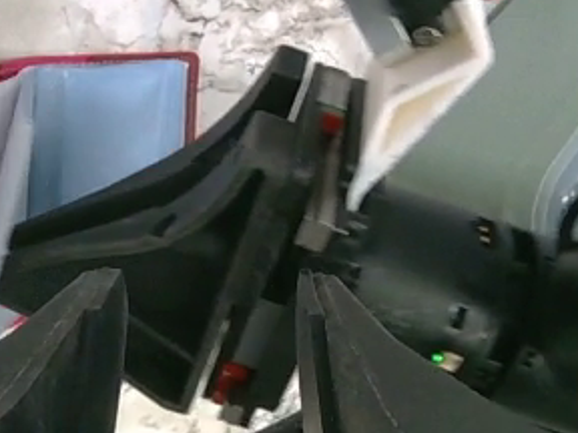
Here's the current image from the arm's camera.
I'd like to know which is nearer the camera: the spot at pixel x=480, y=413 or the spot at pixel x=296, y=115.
the spot at pixel x=480, y=413
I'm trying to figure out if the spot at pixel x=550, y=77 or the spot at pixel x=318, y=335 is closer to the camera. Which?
the spot at pixel x=318, y=335
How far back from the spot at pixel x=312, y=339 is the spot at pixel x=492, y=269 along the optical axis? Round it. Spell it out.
eleven centimetres
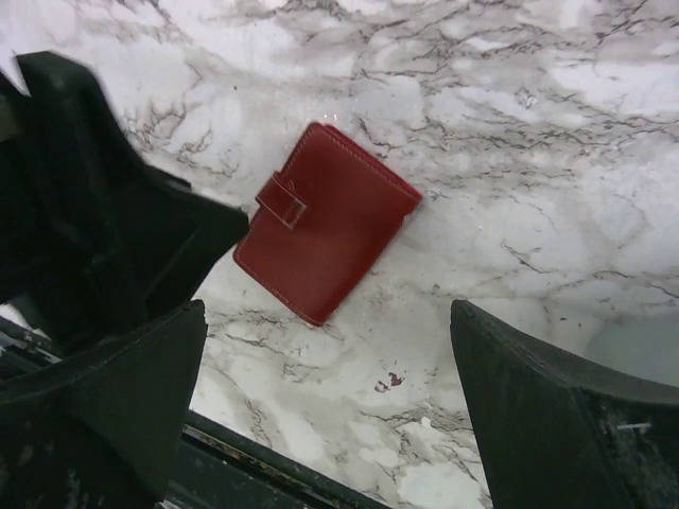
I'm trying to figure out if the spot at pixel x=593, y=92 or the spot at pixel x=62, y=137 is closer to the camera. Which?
the spot at pixel x=62, y=137
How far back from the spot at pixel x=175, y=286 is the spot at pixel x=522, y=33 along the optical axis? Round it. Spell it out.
four centimetres
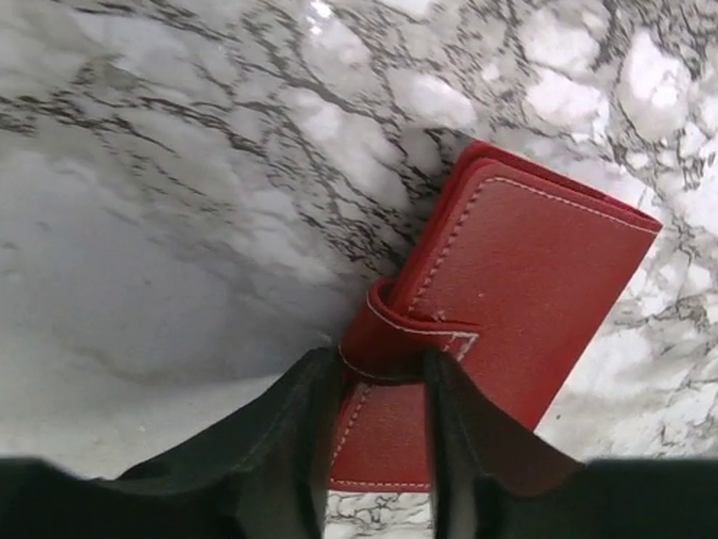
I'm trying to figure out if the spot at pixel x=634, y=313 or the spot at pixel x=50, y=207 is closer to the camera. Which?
the spot at pixel x=50, y=207
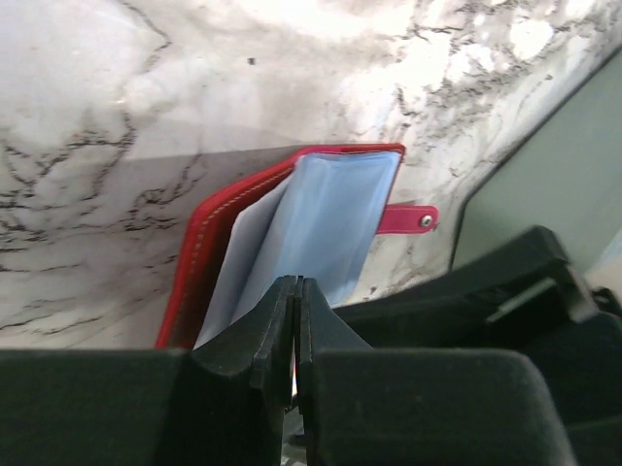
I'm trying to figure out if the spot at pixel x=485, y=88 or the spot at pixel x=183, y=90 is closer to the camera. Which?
the spot at pixel x=183, y=90
